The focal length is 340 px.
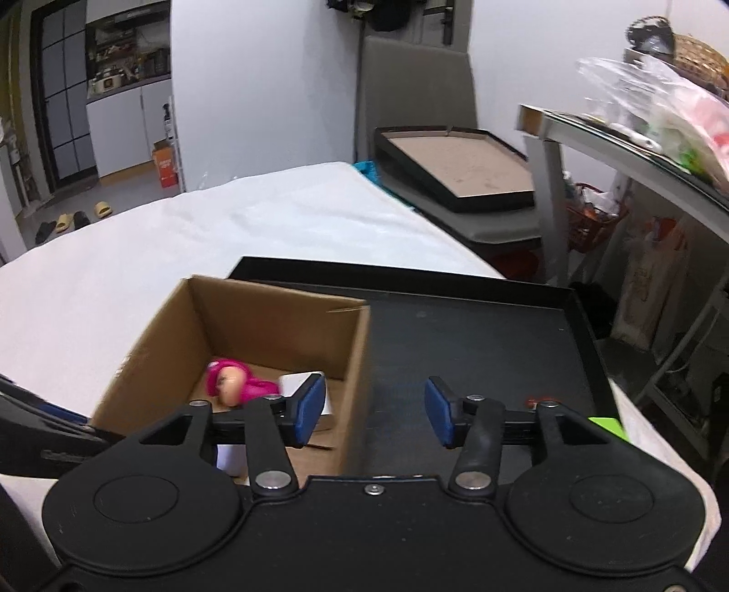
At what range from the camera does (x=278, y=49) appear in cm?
117.0

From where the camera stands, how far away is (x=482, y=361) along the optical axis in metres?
0.32

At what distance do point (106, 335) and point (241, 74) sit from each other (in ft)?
4.49

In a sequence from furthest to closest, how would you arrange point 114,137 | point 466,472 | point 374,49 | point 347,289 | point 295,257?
point 114,137 → point 374,49 → point 295,257 → point 347,289 → point 466,472

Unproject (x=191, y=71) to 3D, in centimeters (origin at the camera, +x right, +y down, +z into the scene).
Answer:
(-78.2, -97.7, 105.0)

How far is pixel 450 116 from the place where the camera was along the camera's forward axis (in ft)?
2.88

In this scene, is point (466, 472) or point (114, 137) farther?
point (114, 137)

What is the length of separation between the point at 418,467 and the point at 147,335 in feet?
0.73

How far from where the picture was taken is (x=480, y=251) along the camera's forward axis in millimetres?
567

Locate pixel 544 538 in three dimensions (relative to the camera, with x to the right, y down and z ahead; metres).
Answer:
(0.026, 0.037, 0.038)

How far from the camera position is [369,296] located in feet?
1.26

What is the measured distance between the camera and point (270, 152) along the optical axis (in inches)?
57.64

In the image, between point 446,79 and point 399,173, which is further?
point 446,79

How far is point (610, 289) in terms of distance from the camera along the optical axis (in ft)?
2.37

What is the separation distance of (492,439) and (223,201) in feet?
2.11

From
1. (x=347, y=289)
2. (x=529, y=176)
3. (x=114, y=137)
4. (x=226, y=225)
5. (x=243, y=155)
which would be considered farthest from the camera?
(x=114, y=137)

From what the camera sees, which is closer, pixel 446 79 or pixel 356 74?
pixel 446 79

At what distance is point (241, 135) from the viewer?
4.413ft

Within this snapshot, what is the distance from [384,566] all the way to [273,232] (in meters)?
0.51

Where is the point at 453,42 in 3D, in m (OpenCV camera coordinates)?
(0.262, -0.863, 0.877)

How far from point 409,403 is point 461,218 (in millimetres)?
417

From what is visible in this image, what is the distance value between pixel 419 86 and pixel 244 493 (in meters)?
0.98

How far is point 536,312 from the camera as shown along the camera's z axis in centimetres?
37.5
